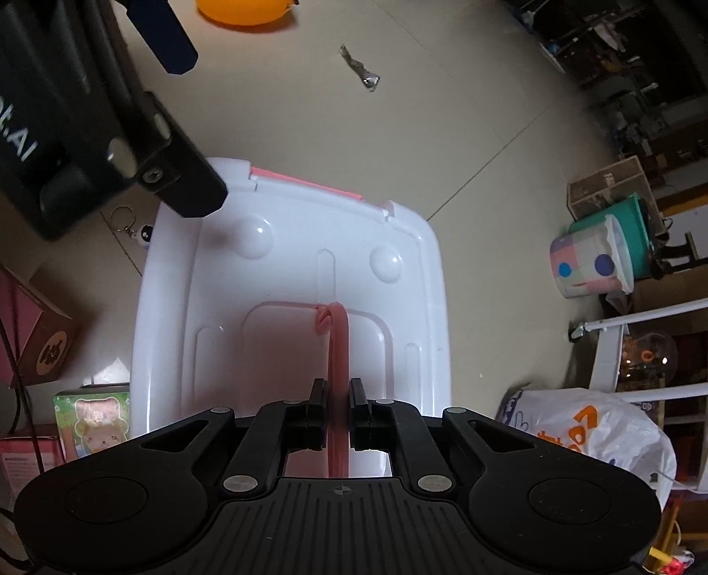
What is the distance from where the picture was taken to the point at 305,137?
23.4cm

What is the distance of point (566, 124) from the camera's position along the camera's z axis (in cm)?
62.2

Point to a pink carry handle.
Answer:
(337, 350)

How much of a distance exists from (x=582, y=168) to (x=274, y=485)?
0.90m

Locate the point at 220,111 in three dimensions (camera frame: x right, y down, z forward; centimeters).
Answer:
(-8.9, -14.5, 19.9)

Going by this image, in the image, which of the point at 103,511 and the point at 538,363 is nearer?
the point at 103,511

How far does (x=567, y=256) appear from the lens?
41.4 centimetres

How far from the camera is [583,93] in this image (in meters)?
1.13

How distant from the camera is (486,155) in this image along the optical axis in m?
0.35

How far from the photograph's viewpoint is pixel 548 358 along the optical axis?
1.281 feet

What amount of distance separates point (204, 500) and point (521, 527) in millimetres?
57

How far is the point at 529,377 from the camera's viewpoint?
358mm

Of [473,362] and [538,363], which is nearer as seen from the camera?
[473,362]

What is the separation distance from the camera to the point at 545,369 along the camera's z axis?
383 millimetres

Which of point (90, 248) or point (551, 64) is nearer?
point (90, 248)

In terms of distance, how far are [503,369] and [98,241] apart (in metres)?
0.39

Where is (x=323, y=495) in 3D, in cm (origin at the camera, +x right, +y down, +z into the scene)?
(-0.3, 3.5, 5.5)

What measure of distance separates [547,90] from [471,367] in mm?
844
